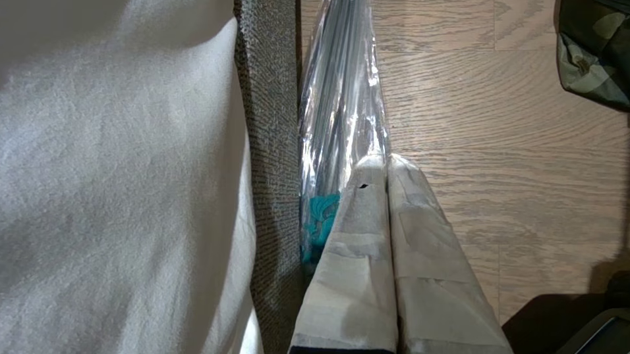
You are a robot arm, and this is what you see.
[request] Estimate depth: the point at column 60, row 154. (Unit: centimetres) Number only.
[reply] 15.5
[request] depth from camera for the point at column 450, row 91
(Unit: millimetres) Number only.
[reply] 608
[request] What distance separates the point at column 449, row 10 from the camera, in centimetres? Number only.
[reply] 60.6
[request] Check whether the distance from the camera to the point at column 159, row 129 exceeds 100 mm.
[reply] yes
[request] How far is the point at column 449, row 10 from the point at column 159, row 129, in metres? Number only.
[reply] 0.530
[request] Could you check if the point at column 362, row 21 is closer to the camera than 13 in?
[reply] no
